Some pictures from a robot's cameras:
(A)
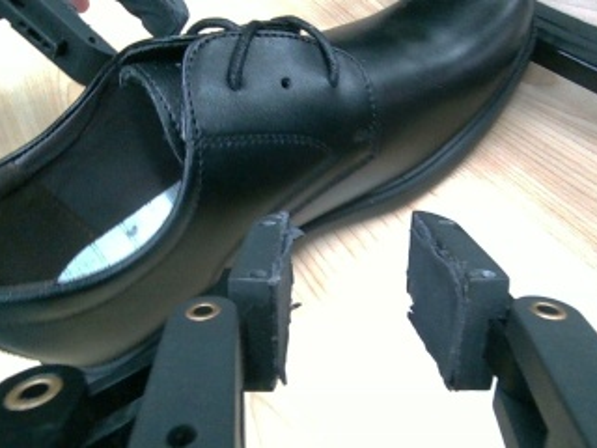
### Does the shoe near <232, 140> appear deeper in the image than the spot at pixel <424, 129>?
No

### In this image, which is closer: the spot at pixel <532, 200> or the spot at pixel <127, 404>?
The spot at pixel <127, 404>

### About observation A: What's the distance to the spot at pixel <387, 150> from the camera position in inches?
About 6.7 in

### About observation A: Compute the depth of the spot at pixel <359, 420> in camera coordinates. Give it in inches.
About 6.4 in

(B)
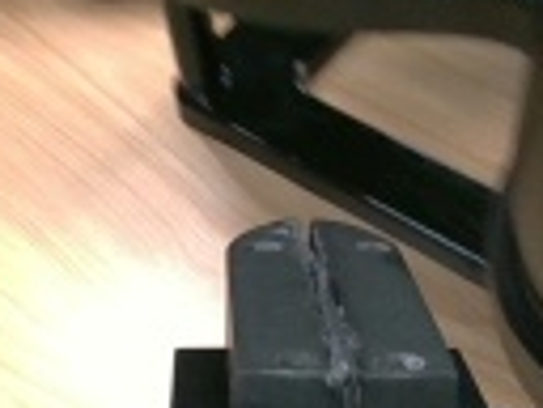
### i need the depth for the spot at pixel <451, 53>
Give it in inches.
About 14.1 in

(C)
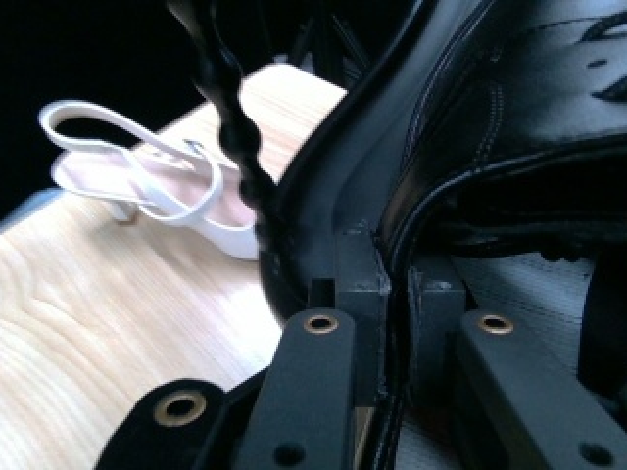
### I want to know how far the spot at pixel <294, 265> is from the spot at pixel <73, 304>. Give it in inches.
About 8.9 in

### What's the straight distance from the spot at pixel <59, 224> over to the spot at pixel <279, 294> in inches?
About 11.5 in

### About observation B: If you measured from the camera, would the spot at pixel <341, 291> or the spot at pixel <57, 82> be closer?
The spot at pixel <341, 291>

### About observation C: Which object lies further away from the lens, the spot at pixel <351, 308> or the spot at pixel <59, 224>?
The spot at pixel <59, 224>

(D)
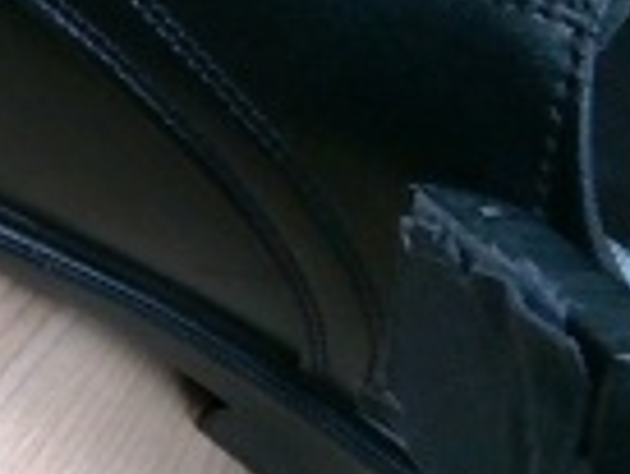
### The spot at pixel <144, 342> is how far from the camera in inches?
About 6.5 in

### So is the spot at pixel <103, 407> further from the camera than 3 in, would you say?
Yes

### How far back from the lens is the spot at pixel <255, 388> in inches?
About 6.3 in

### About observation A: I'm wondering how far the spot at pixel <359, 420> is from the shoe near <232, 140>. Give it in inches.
About 4.7 in

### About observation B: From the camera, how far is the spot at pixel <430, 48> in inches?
About 14.3 in

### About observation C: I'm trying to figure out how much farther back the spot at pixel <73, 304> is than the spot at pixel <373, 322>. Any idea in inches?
About 10.5 in

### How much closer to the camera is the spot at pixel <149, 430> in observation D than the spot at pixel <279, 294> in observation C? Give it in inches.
1.2 in

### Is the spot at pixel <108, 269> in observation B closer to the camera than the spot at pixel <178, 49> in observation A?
No

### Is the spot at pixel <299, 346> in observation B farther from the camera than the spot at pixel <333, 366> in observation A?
No

